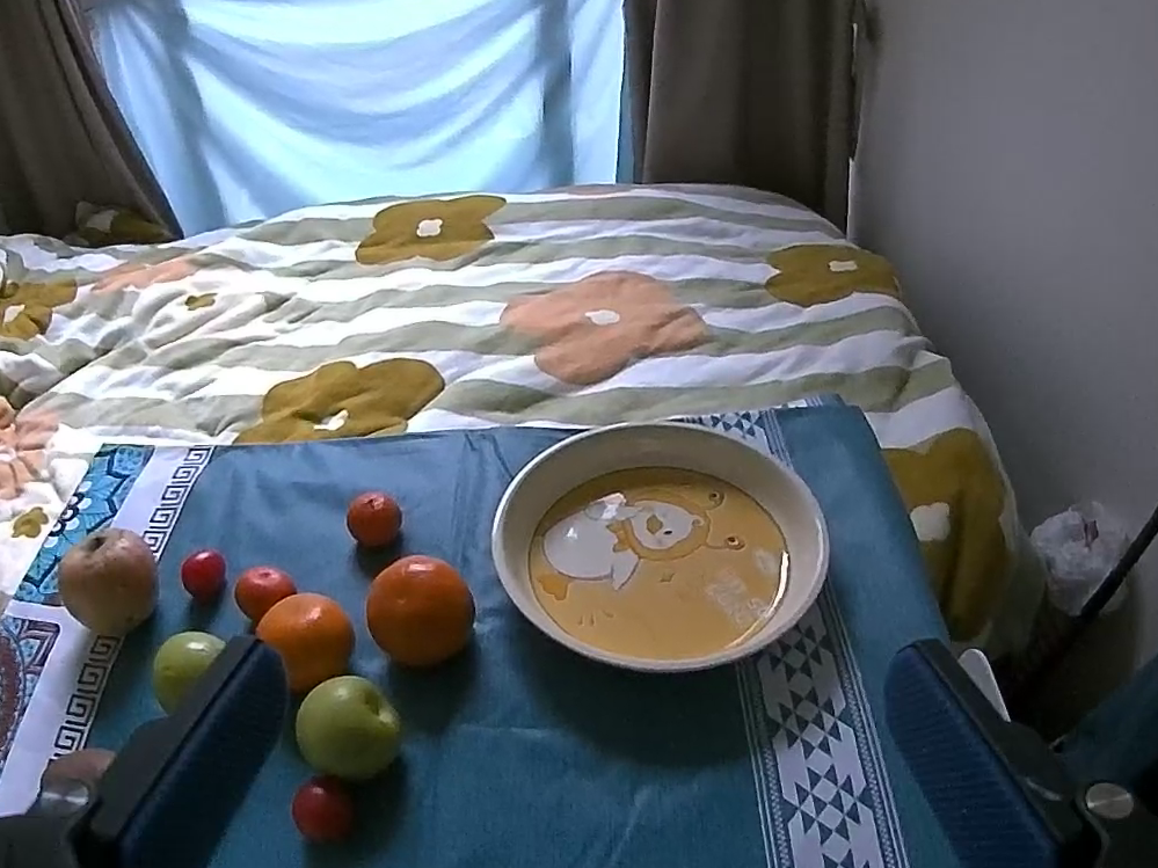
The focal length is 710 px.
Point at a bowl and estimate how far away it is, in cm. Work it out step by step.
Position in the image: (658, 563)
Edges: (495, 561), (827, 536)
Apparent size = sqrt((827 - 495)^2 + (561 - 536)^2) = 333 px
Physical size ≈ 19.8 cm
Depth = focal length * physical size / apparent size = 710 * 19.8 / 333 = 42.2 cm
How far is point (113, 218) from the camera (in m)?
1.480
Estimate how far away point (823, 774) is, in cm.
32.1
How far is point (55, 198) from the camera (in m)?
1.424
